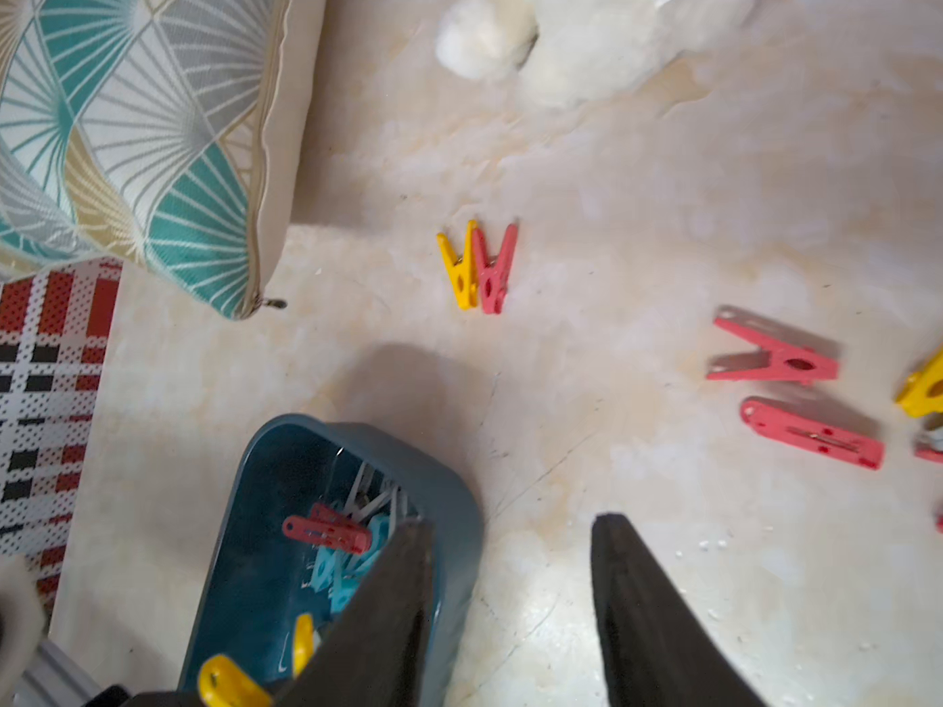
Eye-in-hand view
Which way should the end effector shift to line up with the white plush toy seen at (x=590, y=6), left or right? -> right
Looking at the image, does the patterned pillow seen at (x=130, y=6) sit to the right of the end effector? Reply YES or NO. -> NO.
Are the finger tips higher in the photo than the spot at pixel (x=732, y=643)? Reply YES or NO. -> YES.
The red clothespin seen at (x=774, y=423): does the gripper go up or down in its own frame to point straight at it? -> down
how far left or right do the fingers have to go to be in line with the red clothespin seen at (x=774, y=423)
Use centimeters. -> right 11.7
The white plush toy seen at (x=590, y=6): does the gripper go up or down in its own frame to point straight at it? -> up
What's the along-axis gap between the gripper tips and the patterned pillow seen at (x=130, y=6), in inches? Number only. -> 9.6
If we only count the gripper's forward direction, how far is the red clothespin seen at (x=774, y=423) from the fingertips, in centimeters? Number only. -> 9.9
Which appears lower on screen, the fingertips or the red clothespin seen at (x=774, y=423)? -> The fingertips.
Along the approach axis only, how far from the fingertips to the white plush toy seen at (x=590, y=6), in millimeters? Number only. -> 185
